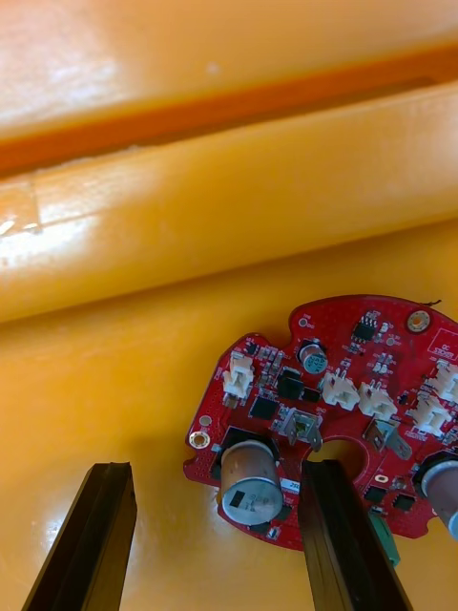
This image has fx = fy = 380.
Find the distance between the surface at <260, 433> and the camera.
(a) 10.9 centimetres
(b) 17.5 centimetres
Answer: (a)
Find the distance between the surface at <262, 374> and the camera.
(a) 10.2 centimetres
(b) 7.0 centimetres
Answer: (a)
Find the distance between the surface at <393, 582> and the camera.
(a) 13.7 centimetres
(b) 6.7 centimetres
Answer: (b)
